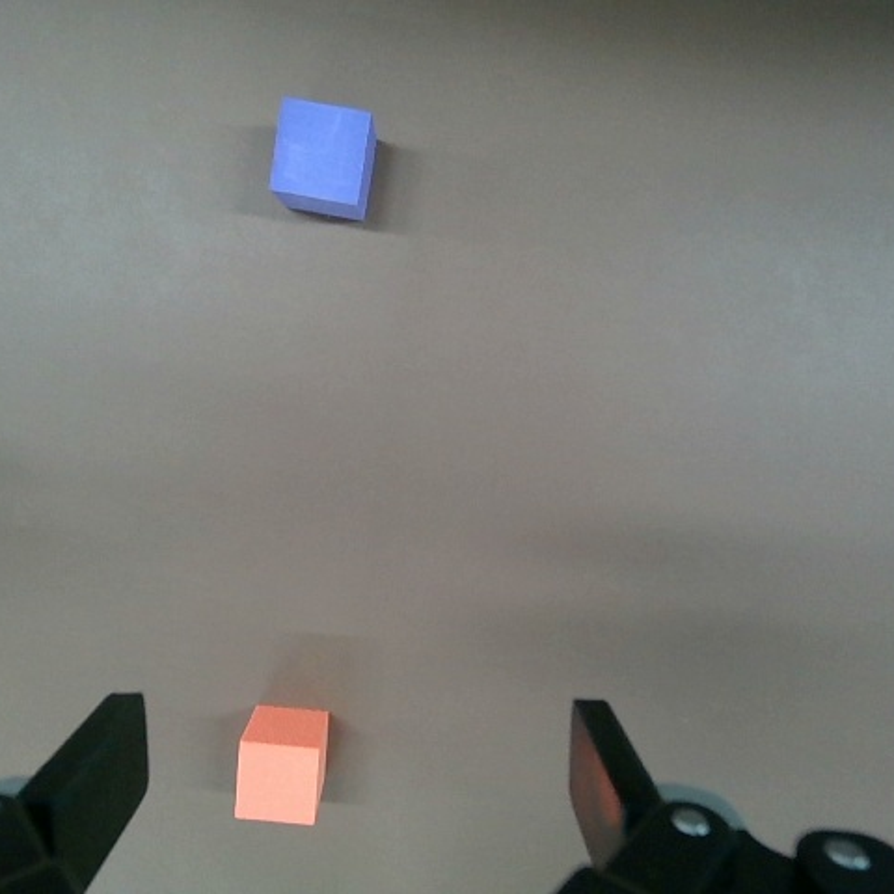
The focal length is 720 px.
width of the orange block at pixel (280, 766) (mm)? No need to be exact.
67 mm.
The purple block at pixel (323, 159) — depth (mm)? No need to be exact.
469 mm.
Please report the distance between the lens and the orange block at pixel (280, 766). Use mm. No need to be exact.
536 mm.
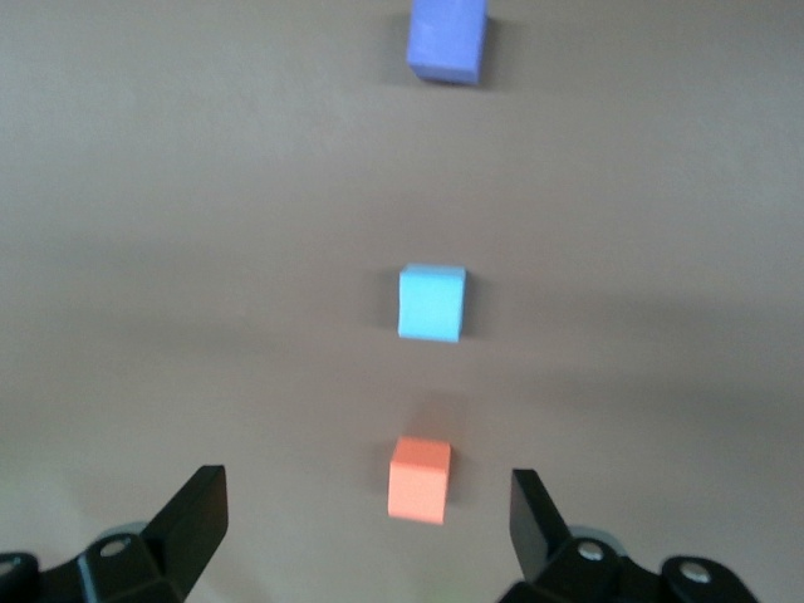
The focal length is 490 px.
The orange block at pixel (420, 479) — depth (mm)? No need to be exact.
520 mm.
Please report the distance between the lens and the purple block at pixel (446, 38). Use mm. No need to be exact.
404 mm.
